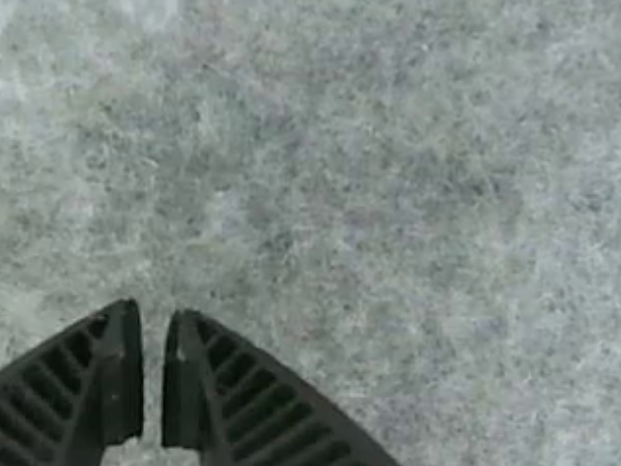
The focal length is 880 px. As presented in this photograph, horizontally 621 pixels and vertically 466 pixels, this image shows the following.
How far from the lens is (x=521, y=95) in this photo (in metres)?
0.168

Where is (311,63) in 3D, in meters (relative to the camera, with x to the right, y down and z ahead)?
(0.000, -0.030, 0.159)

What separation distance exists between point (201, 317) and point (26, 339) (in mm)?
38

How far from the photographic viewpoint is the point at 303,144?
0.523 feet

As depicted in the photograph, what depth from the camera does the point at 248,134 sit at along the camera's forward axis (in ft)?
0.516

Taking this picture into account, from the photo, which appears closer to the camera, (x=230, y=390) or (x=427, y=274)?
(x=230, y=390)

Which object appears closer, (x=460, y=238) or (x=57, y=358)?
(x=57, y=358)

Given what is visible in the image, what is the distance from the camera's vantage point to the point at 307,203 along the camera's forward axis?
160 mm

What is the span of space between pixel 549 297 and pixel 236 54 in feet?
0.237

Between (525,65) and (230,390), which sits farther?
(525,65)

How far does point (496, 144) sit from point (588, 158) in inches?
0.70

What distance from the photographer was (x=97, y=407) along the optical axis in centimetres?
11.5

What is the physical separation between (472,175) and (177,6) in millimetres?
62

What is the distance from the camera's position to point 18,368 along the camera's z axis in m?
0.111

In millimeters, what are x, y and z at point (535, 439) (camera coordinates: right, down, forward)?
(40, 37, 169)

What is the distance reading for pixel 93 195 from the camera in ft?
0.498

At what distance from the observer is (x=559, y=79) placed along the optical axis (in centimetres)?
16.9

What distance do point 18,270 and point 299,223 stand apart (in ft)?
0.165

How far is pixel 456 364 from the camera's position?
0.544ft

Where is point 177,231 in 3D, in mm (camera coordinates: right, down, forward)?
(-23, 0, 155)

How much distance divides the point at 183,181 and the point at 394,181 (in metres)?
0.038
